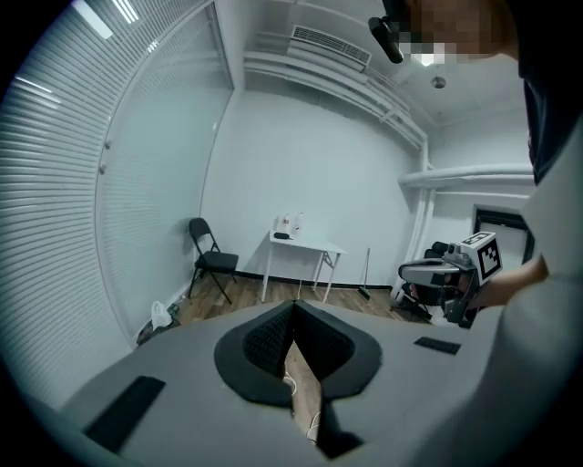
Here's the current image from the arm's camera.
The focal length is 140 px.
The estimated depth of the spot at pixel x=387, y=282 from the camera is 2.33m.
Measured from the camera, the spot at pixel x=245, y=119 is 1.47m away.
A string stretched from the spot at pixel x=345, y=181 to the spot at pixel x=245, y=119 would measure 1.63m.
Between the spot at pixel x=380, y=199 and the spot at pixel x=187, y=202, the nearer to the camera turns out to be the spot at pixel x=187, y=202.
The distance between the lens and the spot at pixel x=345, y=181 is 1.84m.
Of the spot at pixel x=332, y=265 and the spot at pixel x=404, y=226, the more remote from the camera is the spot at pixel x=404, y=226.
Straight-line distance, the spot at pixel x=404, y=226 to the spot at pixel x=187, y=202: 3.31m.
